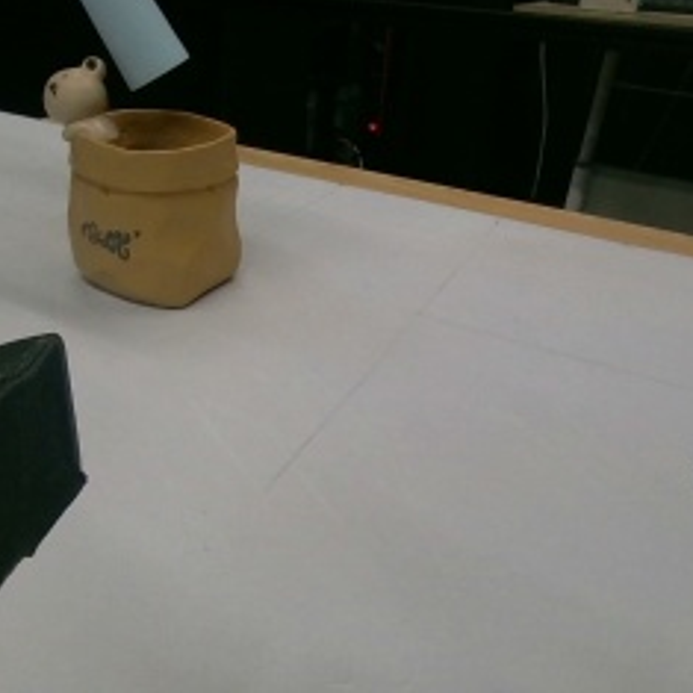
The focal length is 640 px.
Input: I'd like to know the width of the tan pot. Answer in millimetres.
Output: 78 millimetres
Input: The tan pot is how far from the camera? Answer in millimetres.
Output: 282 millimetres
